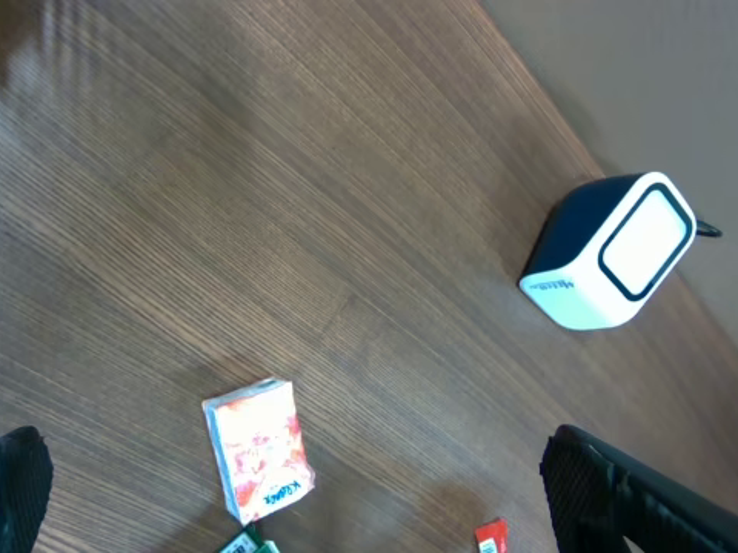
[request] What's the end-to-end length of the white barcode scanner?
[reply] 0.144 m
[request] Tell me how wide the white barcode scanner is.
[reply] 0.102 m
